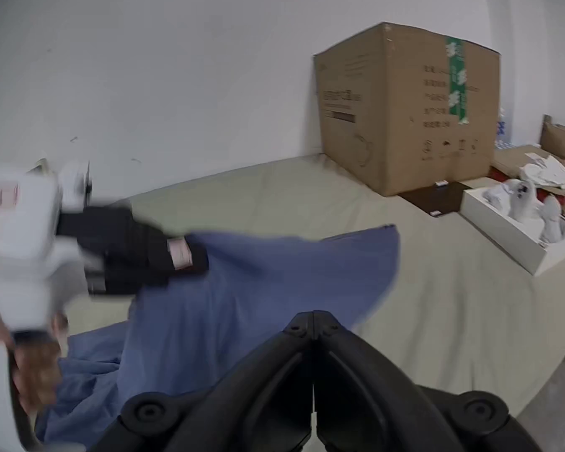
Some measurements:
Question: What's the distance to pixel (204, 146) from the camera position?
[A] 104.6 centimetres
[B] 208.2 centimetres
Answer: A

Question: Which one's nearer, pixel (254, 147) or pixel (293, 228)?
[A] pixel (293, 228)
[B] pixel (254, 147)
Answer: A

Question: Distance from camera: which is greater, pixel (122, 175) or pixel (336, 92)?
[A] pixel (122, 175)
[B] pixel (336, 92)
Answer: A

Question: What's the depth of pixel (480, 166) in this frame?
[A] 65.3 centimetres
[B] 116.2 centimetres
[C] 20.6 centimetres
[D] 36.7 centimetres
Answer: A

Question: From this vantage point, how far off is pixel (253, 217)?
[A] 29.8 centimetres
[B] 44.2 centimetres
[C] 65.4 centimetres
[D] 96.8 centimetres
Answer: C

